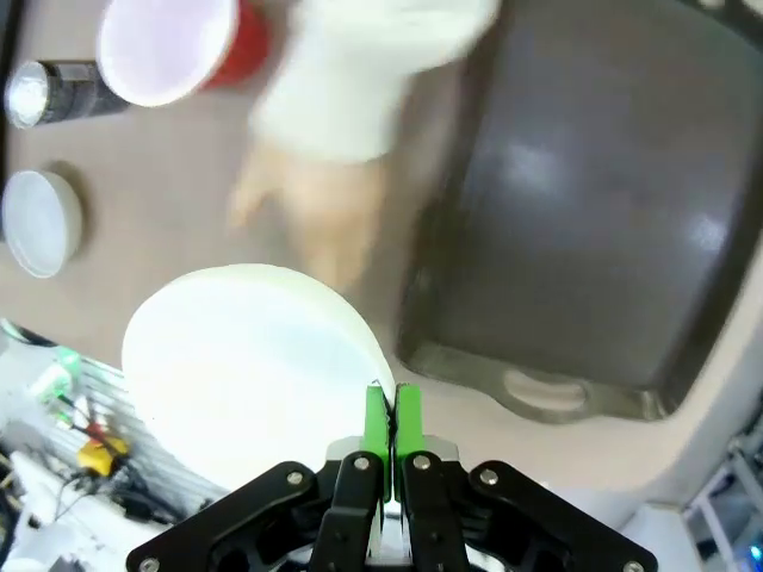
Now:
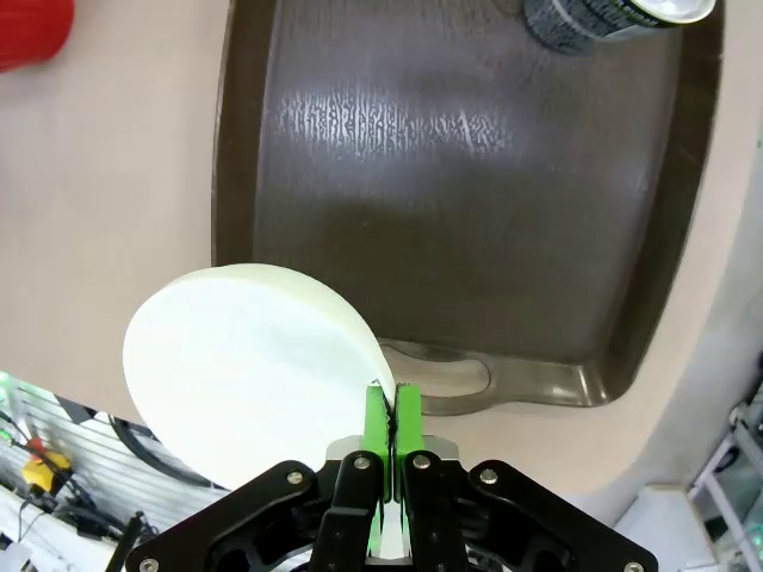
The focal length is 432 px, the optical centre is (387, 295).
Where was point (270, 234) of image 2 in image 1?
[443, 276]
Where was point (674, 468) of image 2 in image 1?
[674, 489]
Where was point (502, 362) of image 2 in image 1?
[594, 385]
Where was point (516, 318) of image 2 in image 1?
[609, 354]
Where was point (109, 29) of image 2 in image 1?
[305, 69]
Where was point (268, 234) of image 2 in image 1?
[442, 276]
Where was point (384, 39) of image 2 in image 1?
[556, 141]
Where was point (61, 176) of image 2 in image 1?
[232, 195]
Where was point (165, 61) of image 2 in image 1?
[366, 116]
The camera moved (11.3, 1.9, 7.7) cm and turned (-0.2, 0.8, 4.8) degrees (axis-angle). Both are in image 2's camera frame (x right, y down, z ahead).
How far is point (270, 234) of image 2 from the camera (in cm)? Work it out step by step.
In image 1: (443, 276)
Lens distortion: small
Without the rotation = (443, 276) rotated by (0.2, -0.8, -4.8) degrees = (435, 270)
Parallax in x = 435 - 270 = 165 px
Pixels from centre = 435 - 387 = 48 px
Depth = (focal length * move right - pixels from centre * move ahead) / parallax = (432 * 11.3 - 48 * 7.7) / 165 = (4881.6 - 369.6) / 165 = 4512 / 165 = 27.3 cm
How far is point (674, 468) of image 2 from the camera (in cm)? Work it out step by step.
In image 1: (674, 489)
Lens distortion: too large to triangulate
Depth by eye ~ 152.8 cm
